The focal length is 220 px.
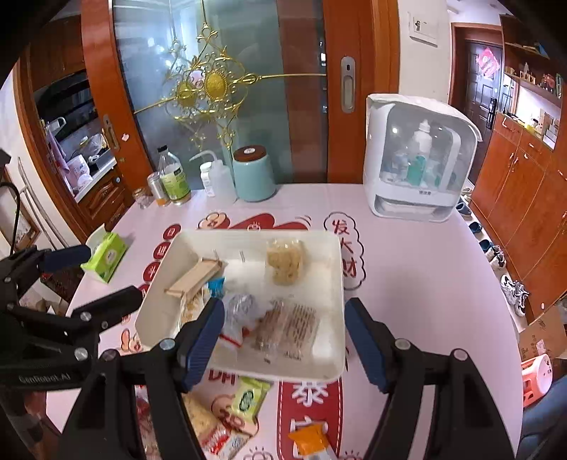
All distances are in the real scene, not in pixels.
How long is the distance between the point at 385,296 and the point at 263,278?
23.5 cm

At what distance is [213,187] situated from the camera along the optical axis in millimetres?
565

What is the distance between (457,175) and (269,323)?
50.3 cm

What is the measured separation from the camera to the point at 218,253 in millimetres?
439

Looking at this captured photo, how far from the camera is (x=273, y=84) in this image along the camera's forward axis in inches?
17.96

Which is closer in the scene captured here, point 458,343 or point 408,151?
point 458,343

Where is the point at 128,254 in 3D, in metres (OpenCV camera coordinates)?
(-0.436, 0.031, 0.495)

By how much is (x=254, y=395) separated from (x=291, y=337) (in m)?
0.107

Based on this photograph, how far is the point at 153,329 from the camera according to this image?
0.986ft

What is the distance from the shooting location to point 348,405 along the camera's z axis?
0.802ft

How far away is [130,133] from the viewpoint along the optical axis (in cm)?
51.8

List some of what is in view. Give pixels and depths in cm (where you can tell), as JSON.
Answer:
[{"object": "puffed rice cake", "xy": [285, 262], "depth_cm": 37.4}, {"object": "white tray", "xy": [248, 240], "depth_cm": 39.8}, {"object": "orange packet", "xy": [308, 442]}, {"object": "floor", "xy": [515, 317]}, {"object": "green packet", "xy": [248, 396], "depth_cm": 25.5}]

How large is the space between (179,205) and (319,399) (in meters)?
0.637

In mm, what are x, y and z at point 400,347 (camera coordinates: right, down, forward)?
(46, 41, 70)

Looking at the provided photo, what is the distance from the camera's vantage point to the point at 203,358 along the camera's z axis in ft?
0.260

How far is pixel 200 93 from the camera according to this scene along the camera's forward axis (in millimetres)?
467

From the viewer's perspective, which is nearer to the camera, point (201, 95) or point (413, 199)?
point (413, 199)

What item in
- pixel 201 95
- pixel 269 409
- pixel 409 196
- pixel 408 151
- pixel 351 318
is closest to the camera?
pixel 351 318
